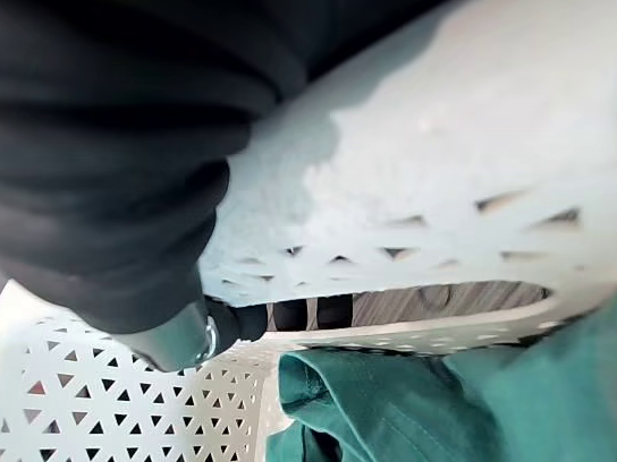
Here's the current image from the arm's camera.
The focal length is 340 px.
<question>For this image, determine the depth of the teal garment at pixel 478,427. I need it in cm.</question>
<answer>Close to 11.7 cm.</answer>
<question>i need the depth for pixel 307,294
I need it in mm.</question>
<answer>I'd say 101 mm.</answer>
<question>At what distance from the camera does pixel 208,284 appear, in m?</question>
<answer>Looks like 0.099 m.</answer>
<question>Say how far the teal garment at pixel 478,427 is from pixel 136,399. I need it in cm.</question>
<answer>About 16.2 cm.</answer>
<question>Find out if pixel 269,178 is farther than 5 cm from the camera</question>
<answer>Yes.</answer>
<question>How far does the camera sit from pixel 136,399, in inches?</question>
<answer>Approximately 6.9 in.</answer>
